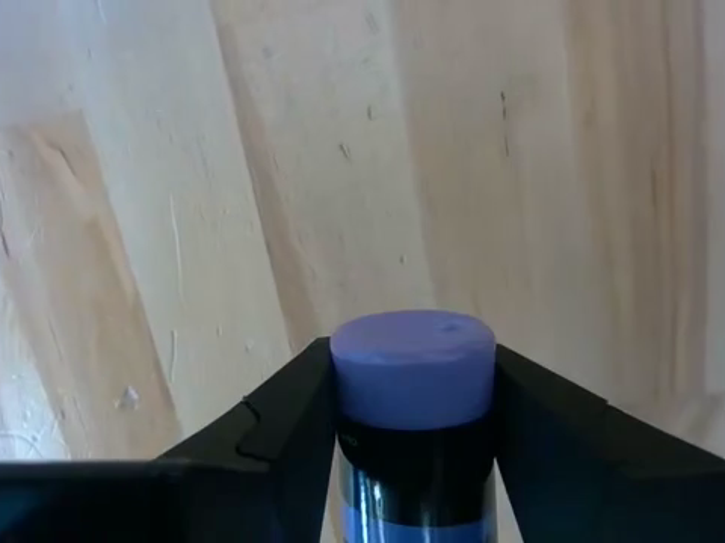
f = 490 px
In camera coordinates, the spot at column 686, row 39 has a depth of 12 cm.
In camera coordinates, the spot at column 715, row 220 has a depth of 13 cm.
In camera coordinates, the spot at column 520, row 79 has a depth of 13 cm.
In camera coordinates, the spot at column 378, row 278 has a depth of 15 cm.
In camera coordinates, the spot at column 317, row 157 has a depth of 14 cm.
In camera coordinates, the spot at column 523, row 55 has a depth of 13 cm.
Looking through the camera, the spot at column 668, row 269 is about 14 cm away.
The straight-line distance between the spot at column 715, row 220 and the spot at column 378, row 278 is 10 cm.
